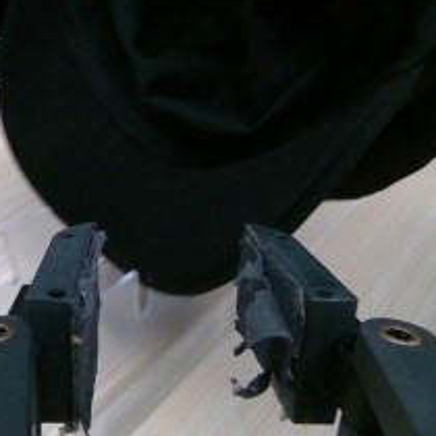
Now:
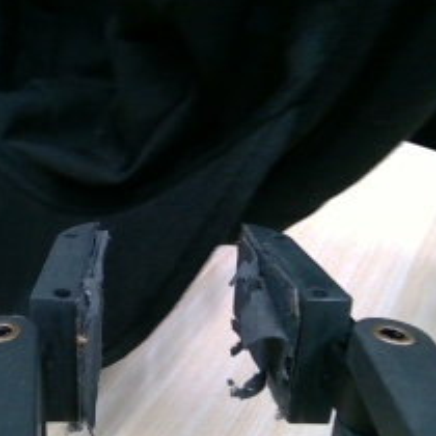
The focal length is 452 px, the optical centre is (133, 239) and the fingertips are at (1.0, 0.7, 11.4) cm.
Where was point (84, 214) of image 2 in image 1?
[200, 169]
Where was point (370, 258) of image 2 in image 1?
[430, 242]
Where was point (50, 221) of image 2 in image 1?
[166, 175]
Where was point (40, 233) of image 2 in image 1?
[156, 185]
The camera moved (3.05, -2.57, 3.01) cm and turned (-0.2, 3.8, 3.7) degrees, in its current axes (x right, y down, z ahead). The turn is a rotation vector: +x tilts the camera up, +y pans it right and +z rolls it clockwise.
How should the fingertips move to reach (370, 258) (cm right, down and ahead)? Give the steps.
Same point in image 1: (430, 242)
Lens distortion: small
Corrected for the turn = (430, 242) rotated by (0.2, -3.8, -3.7) degrees = (388, 223)
Shift in y = 223 - 258 = -35 px
Pixels from centre = 223 - 239 = -16 px
Depth = (focal length * move down - pixels from centre * move ahead) / shift = (452 * (-2.57) - (-16) * 3.01) / (-35) = (-1161.64 - (-48.16)) / (-35) = -1113.48 / (-35) = 31.8 cm
Right of the camera ≈ 16.9 cm
Down from the camera ≈ 1.4 cm
From the fingertips = (right, down, depth) - fingertips = (16.9, 1.4, 31.8) - (1.0, 0.7, 11.4) = (15.9, 0.7, 20.4) cm
Between the fingers? no
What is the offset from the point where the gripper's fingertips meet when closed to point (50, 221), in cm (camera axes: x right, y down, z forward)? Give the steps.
Same point in image 1: (166, 175)
Lens distortion: small
Corrected for the turn = (166, 175) rotated by (0.2, -3.8, -3.7) degrees = (132, 173)
Shift in x = 132 - 50 = 82 px
Pixels from centre = 132 - 133 = -1 px
Depth = (focal length * move right - pixels from centre * move ahead) / shift = (452 * 3.05 - (-1) * 3.01) / 82 = (1378.6 - (-3.01)) / 82 = 1381.61 / 82 = 16.8 cm
Right of the camera = (x - centre x) * depth / focal length = (50 - 133) * 16.8 / 452 = -3.1 cm
Down from the camera = (y - centre y) * depth / focal length = (221 - 239) * 16.8 / 452 = -0.7 cm
From the fingertips = (right, down, depth) - fingertips = (-3.1, -0.7, 16.8) - (1.0, 0.7, 11.4) = (-4.1, -1.4, 5.4) cm
Between the fingers? no
